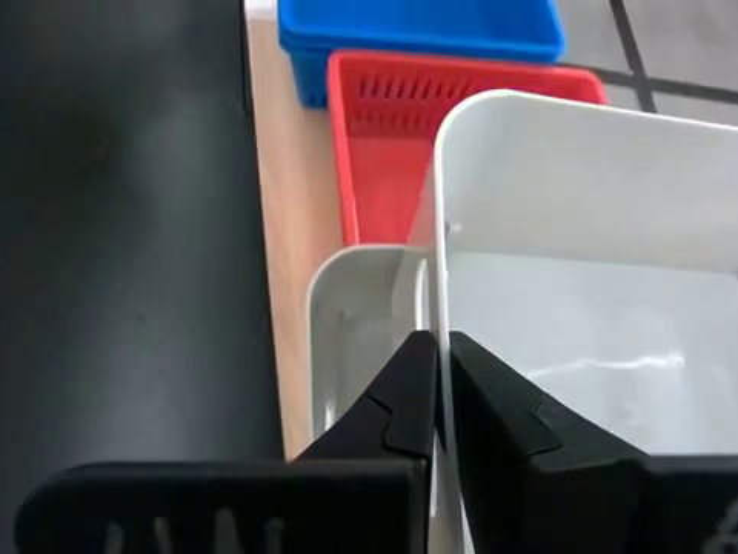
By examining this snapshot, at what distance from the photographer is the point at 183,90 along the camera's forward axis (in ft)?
1.56

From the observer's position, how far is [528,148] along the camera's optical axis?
0.15 meters

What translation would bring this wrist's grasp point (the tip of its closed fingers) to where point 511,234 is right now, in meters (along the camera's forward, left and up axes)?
(0.082, -0.037, 0.034)

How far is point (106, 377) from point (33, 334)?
61mm

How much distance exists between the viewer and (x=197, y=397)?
14.92 inches

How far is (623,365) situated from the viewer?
18.9 centimetres

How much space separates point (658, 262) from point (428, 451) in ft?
0.62

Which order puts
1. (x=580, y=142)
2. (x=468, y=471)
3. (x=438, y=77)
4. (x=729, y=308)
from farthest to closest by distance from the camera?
(x=438, y=77) > (x=729, y=308) > (x=580, y=142) > (x=468, y=471)

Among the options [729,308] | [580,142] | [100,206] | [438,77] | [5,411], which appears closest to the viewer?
[580,142]

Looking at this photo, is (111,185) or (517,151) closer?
(517,151)

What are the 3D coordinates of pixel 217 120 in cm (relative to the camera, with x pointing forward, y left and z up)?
(47.1, 13.9, 14.4)

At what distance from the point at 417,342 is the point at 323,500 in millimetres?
65

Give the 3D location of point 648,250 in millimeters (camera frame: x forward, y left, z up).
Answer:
(199, -116, 11)

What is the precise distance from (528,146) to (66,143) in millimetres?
418

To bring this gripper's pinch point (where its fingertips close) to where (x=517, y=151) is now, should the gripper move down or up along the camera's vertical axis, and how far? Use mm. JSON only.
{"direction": "up", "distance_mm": 58}

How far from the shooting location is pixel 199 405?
37.7cm

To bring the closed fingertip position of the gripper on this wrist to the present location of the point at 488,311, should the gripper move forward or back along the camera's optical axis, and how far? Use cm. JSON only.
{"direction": "forward", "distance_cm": 7.8}

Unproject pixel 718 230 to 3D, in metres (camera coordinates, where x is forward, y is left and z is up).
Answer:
(0.189, -0.139, 0.019)

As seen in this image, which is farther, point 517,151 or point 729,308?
point 729,308

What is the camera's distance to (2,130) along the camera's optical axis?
0.43 m

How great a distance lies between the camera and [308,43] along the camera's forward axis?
0.894 feet

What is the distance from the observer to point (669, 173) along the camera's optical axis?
0.535ft

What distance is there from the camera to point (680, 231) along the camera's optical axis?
0.19 meters

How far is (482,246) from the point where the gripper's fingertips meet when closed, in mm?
96

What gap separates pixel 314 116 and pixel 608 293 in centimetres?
20.7

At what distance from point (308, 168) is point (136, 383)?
8.18 inches

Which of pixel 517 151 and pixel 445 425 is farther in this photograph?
pixel 517 151
